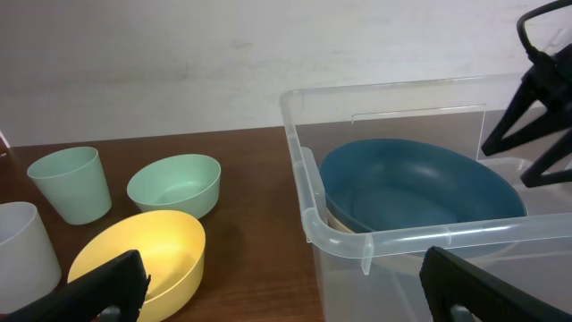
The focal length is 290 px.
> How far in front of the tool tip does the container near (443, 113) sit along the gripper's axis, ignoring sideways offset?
roughly 320 mm
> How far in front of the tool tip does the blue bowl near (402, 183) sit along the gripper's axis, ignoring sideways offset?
roughly 257 mm
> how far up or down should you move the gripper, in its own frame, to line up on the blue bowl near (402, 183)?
120 mm down
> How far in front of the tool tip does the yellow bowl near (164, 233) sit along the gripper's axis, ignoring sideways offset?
roughly 179 mm
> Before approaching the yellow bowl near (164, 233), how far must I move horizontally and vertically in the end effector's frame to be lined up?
135 mm left, then 138 mm down
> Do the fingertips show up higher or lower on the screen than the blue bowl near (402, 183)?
lower
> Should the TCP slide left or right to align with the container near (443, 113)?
right
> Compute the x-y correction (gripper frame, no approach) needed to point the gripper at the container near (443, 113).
218 mm right, then 44 mm down
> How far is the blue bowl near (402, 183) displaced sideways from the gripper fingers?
151 mm right
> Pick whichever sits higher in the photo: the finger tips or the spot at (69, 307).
the finger tips
